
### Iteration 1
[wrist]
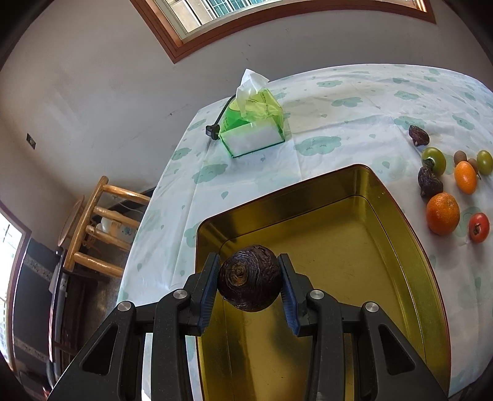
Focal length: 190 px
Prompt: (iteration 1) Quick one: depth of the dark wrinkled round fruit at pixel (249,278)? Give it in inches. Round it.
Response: about 4 inches

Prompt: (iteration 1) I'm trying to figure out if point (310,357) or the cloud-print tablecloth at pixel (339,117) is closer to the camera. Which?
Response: point (310,357)


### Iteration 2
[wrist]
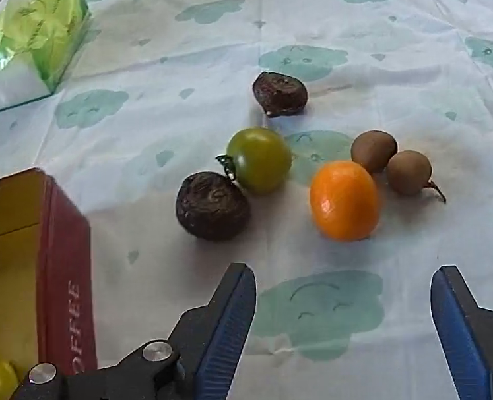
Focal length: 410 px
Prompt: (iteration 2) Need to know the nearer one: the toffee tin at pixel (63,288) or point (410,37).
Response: the toffee tin at pixel (63,288)

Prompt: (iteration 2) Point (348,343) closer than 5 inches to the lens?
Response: no


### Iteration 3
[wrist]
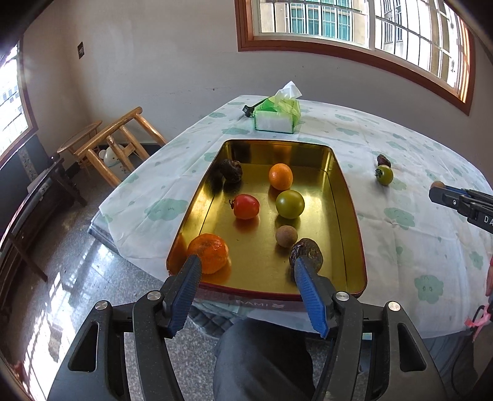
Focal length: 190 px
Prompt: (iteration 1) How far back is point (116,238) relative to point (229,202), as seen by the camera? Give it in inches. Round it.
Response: about 11 inches

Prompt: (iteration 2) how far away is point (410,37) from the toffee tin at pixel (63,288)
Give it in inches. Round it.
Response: about 12 inches

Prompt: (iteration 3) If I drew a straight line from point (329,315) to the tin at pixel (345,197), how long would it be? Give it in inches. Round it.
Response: about 7 inches

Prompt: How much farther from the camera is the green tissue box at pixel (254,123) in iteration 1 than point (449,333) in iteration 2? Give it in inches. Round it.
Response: 7 inches

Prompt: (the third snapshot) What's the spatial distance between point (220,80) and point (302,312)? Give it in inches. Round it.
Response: about 49 inches

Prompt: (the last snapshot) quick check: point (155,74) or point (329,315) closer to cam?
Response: point (329,315)

